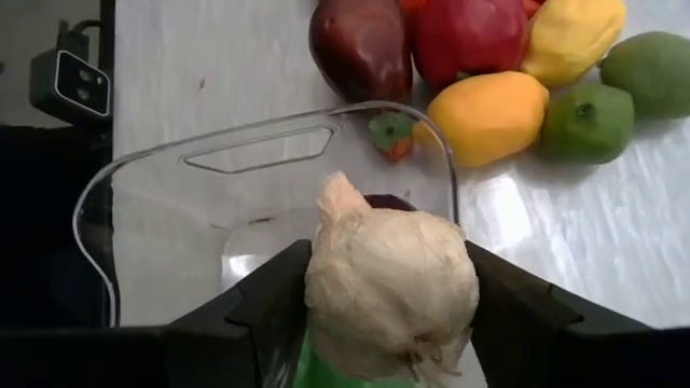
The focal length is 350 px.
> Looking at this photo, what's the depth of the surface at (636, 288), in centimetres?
About 20.2 cm.
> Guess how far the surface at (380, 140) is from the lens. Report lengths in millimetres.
Approximately 239 mm.
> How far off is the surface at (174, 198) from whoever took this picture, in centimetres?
Maybe 28.1 cm.
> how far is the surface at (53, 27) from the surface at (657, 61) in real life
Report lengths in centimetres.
I'd say 50.9 cm.
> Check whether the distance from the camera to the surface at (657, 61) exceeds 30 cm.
no
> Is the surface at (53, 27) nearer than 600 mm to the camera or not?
yes
